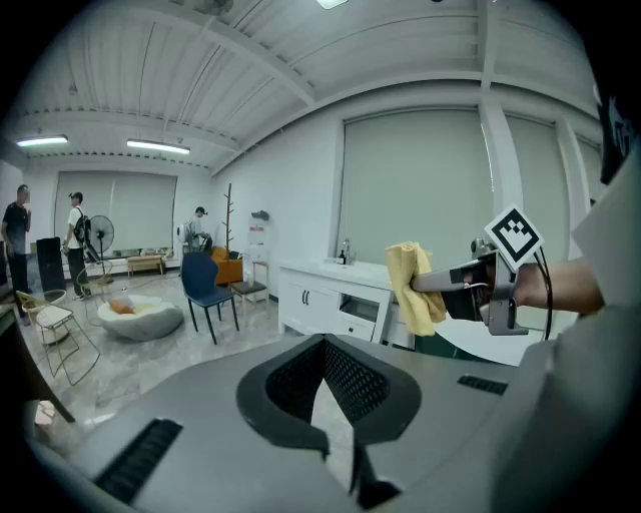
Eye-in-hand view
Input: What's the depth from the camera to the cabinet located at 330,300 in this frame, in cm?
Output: 111 centimetres.
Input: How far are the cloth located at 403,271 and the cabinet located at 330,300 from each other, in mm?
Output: 955 millimetres.
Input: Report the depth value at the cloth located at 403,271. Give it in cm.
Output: 21 centimetres.
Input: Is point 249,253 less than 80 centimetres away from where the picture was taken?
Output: No.
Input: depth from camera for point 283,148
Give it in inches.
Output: 79 inches.
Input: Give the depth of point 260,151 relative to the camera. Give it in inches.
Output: 93 inches.
